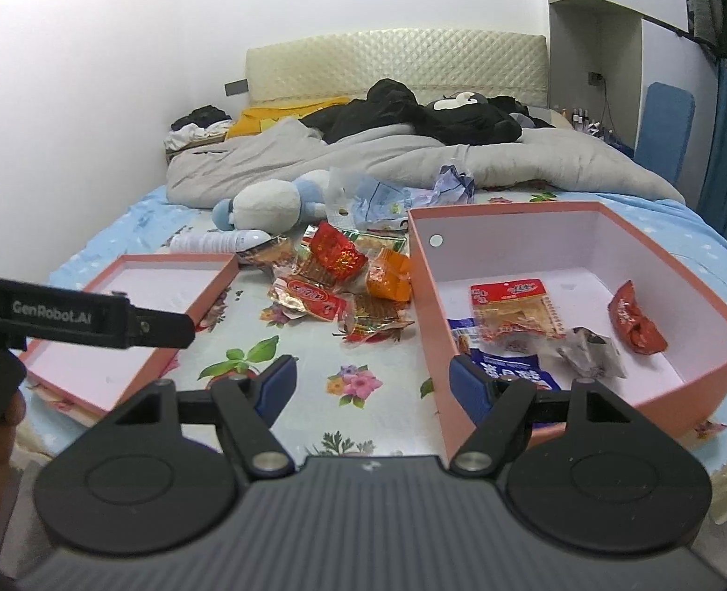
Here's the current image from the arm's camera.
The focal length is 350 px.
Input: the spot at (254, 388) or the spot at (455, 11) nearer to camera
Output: The spot at (254, 388)
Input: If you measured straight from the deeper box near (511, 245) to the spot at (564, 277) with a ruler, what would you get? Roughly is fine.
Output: 107 mm
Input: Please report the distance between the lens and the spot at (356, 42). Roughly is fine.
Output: 1608 mm
